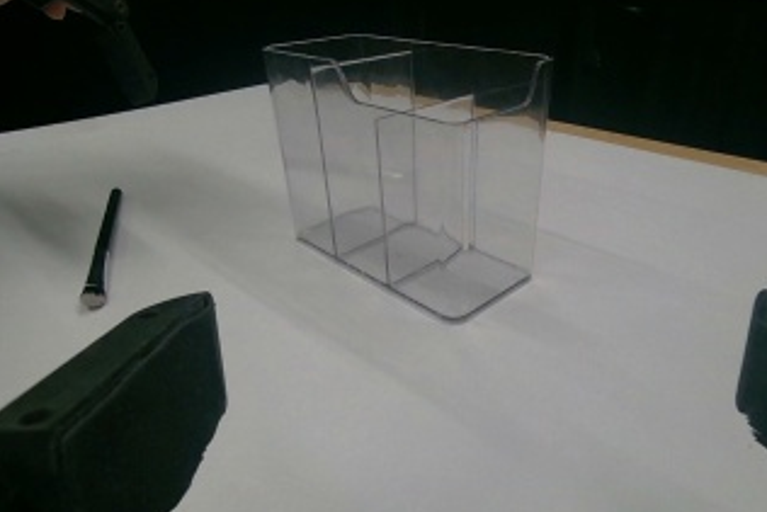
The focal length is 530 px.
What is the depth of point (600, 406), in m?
0.183
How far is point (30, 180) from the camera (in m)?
0.381
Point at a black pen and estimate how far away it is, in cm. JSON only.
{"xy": [93, 292], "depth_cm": 24.0}
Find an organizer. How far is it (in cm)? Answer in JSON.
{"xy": [411, 117], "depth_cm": 19.1}
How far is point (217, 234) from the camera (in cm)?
30.4
